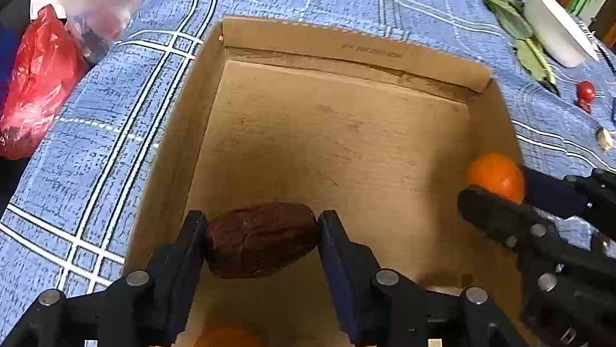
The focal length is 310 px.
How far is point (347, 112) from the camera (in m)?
0.196
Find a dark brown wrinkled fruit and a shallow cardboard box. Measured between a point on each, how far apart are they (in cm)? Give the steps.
Dark brown wrinkled fruit: at (251, 242), depth ≈ 9.8 cm
Shallow cardboard box: at (369, 128), depth ≈ 19.0 cm
Gap across the image ≈ 8.2 cm
Depth gap = 19.0 - 9.8 = 9.2 cm
Total distance = √(gap across the image² + depth gap²) = √(8.2² + 9.2²) = 12.3 cm
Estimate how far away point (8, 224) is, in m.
0.136
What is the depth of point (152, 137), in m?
0.176
